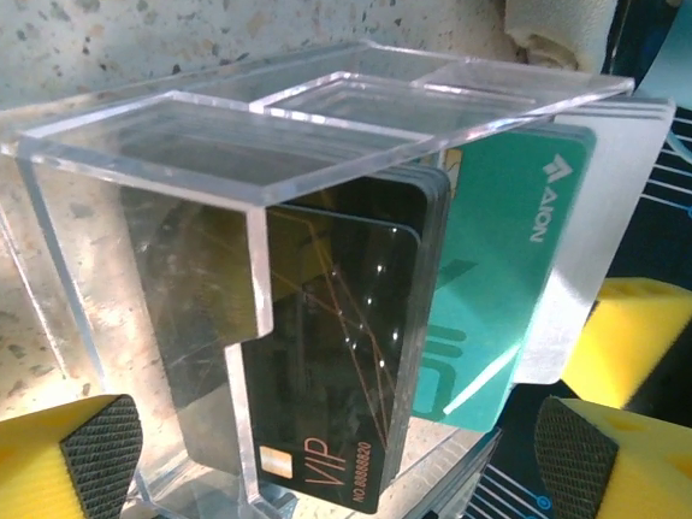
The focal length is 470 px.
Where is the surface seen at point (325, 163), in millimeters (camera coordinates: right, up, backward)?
(-3, 13, -63)

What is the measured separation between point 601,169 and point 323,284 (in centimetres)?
7.1

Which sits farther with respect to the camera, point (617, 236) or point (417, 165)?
point (617, 236)

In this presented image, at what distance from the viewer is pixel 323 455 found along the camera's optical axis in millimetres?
110

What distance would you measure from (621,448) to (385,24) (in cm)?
11.6

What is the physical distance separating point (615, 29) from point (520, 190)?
8.63 inches

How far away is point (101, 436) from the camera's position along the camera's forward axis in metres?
0.078

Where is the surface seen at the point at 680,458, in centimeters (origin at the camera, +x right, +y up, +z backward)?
(4.8, -2.9, -6.9)

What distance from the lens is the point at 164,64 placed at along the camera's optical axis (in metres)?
0.087

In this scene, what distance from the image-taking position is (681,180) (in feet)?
1.816

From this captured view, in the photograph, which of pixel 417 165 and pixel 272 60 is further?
pixel 272 60

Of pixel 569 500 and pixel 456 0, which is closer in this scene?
pixel 569 500

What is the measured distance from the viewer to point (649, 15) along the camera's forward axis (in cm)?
28.7

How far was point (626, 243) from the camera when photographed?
23.23 inches

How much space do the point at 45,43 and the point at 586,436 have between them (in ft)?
0.350

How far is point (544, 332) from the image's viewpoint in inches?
5.41

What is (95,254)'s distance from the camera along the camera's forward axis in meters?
0.091

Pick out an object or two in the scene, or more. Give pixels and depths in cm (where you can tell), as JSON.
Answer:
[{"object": "cards", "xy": [475, 298], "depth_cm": 10.8}, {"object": "clear stand", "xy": [185, 152]}]
